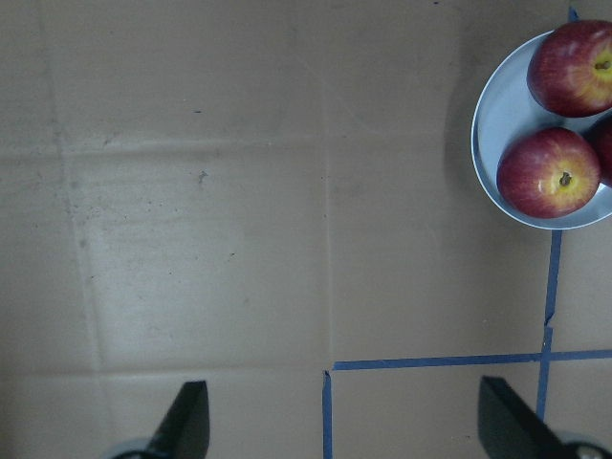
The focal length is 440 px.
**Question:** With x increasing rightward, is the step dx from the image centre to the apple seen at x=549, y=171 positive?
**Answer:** yes

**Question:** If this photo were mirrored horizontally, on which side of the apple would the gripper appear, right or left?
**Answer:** right

